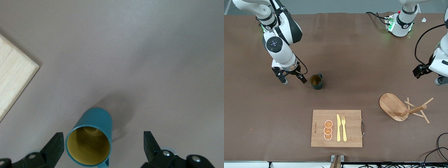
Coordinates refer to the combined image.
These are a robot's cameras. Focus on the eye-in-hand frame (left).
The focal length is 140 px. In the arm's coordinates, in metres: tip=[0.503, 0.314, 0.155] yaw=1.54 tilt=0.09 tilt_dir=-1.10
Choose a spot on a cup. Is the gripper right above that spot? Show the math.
Cup: pixel (91, 137)
Where the gripper would land: (112, 100)
Offset right in the image ≈ -0.046 m
Offset up in the image ≈ -0.078 m
Image right, in the arm's axes = (cos(yaw), sin(yaw)) = (cos(1.54), sin(1.54)) = (0.031, 1.000)
Image up, in the arm's axes = (-sin(yaw), cos(yaw)) = (-1.000, 0.031)
Move = offset right × image right + offset up × image up = -0.046 × (0.031, 1.000) + (-0.078) × (-1.000, 0.031) = (0.077, -0.048) m
Target = tip + move = (0.503, 0.314) + (0.077, -0.048) = (0.580, 0.266) m
Distance to move = √(0.077² + (-0.048)²) = 0.091 m
Lined up (within 0.02 m)? 0.091 ≥ 0.02, so no
